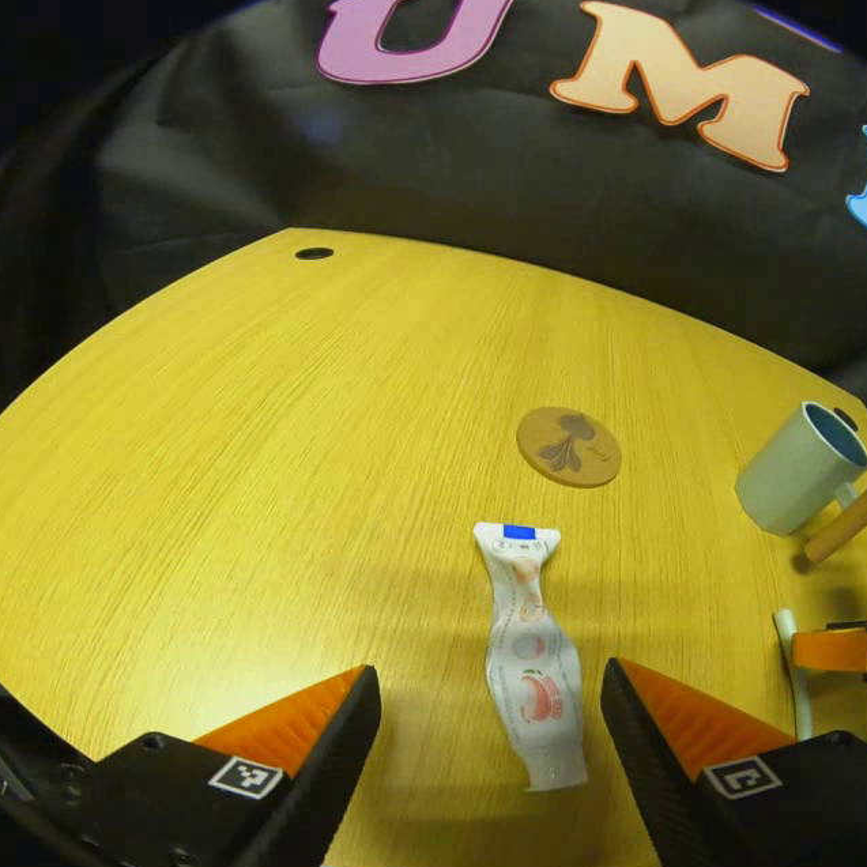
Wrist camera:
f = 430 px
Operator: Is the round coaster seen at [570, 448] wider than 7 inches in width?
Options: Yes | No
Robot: No
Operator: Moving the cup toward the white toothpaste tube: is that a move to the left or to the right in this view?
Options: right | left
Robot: left
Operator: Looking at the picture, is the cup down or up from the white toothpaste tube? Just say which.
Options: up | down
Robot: up
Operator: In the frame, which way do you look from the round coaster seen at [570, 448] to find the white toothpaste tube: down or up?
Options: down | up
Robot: down
